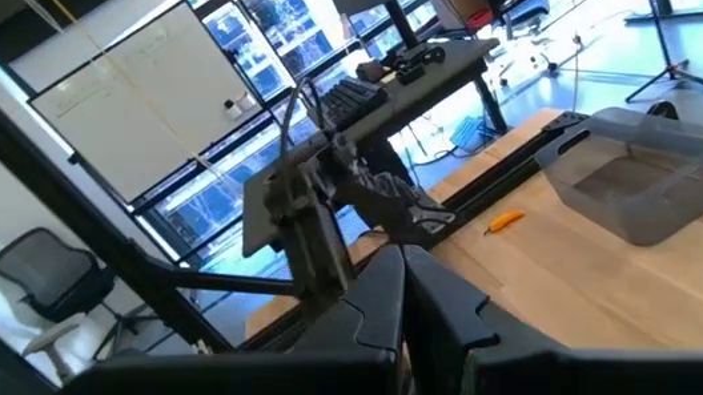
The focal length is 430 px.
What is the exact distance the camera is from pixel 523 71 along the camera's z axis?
3432mm

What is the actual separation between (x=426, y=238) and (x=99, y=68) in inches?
120.42

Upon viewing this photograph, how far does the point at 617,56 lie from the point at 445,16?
1409mm

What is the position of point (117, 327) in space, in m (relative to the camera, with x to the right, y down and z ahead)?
(-1.858, 1.038, 3.503)

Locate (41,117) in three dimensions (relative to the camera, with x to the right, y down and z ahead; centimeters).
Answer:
(-214.1, -55.4, 303.4)

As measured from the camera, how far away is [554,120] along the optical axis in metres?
0.804

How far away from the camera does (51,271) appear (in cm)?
328.5

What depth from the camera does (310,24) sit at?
3.362m

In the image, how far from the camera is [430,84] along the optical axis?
101.3 cm

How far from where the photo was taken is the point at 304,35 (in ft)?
11.069

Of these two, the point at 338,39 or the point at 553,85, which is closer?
the point at 553,85

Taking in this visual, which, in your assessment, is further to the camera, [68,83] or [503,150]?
[68,83]

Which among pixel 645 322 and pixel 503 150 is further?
pixel 503 150

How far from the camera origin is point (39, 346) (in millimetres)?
1918

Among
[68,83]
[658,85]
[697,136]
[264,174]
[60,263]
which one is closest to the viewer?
[697,136]

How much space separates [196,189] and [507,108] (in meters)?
2.451

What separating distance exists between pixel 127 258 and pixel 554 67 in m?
3.454

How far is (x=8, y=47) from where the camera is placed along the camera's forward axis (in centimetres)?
314.2

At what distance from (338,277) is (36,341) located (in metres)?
2.210

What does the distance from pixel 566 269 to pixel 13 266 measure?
3.803 meters

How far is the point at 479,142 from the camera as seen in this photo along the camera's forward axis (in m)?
2.870

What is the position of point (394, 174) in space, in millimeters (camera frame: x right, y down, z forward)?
(106, -55, 1046)

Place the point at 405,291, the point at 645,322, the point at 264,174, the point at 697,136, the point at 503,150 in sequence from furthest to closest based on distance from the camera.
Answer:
1. the point at 264,174
2. the point at 503,150
3. the point at 697,136
4. the point at 645,322
5. the point at 405,291
